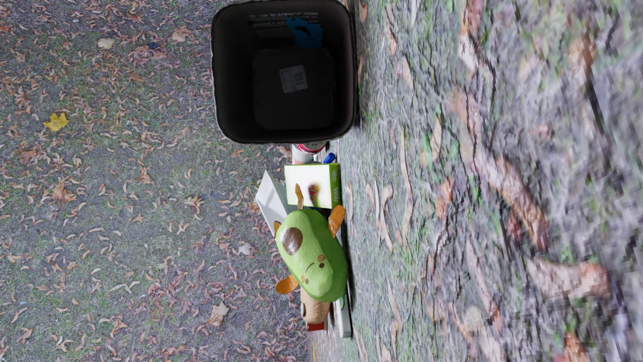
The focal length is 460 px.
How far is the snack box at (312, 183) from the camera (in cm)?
93.1
